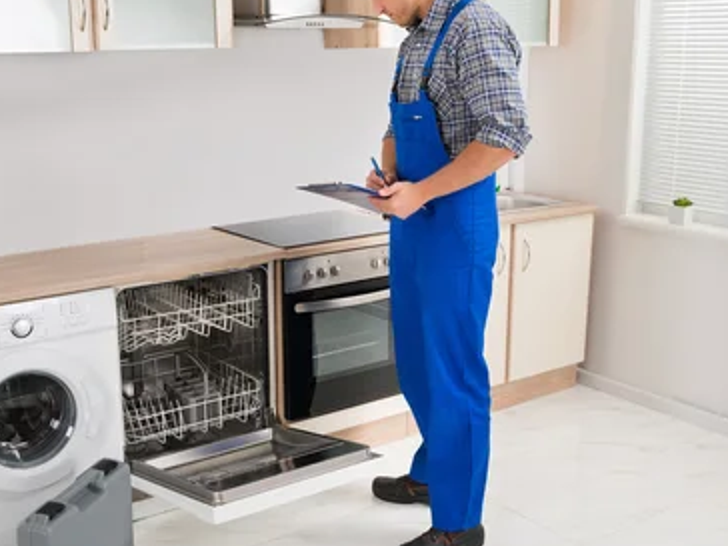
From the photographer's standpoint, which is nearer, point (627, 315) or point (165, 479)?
point (165, 479)

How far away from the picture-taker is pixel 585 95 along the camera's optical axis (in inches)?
161

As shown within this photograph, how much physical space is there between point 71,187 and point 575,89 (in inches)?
84.7

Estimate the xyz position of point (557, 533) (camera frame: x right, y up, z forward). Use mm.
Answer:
(586, -793, 2967)

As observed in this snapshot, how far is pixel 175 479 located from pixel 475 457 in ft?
2.77

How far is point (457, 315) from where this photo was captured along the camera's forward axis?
2.62 meters

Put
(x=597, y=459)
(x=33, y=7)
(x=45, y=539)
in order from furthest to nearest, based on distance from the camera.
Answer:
(x=597, y=459) → (x=33, y=7) → (x=45, y=539)

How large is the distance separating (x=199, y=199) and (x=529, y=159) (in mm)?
1642

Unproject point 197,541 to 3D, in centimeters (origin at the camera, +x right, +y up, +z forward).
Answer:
(-51, -81, 287)

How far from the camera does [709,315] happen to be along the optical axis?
376 centimetres

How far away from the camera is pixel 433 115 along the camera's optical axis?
255 cm

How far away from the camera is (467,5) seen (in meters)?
2.53

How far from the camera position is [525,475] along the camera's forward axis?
337 centimetres

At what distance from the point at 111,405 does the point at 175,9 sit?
123cm

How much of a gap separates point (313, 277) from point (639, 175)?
1.63m

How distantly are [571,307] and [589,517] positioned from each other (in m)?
1.14

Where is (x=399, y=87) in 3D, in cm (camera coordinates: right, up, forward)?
(9, 51, 263)

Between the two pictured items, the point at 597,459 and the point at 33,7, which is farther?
the point at 597,459

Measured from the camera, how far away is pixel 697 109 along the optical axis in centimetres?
376

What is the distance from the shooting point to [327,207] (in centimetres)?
391

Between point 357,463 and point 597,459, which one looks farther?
point 597,459

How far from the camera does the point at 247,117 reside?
357 centimetres

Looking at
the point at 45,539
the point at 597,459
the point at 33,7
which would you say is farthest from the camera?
the point at 597,459
